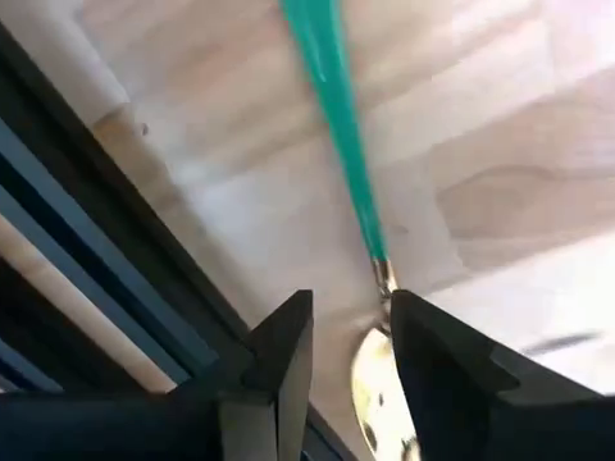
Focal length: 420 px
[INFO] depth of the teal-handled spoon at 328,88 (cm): 10
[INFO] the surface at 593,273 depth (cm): 12
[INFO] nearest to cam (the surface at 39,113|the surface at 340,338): surface at 39,113
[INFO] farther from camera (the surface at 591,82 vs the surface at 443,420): surface at 591,82
